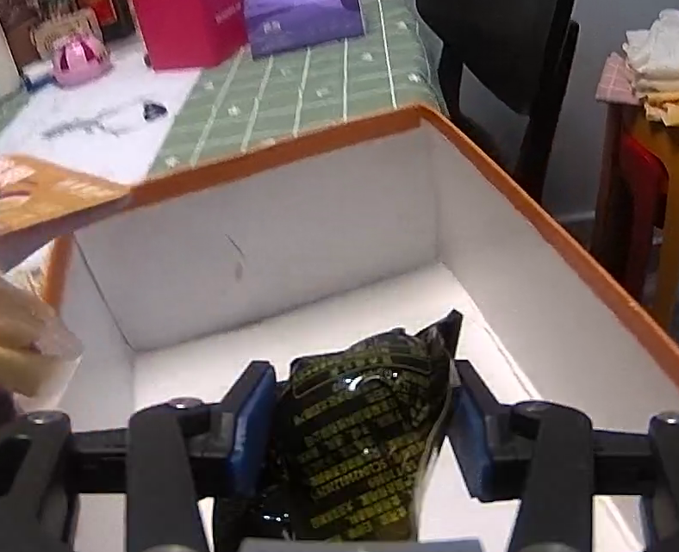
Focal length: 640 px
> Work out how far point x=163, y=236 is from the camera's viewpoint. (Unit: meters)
It's about 0.348 meters away.
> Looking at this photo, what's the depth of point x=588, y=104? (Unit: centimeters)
It's 116.8 centimeters away.
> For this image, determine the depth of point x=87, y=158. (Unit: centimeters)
About 66.2 centimeters.
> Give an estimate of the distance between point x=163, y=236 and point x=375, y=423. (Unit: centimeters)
Estimated: 24.8 centimeters.
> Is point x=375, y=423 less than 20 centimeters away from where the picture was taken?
yes
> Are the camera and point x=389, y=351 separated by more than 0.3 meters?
no
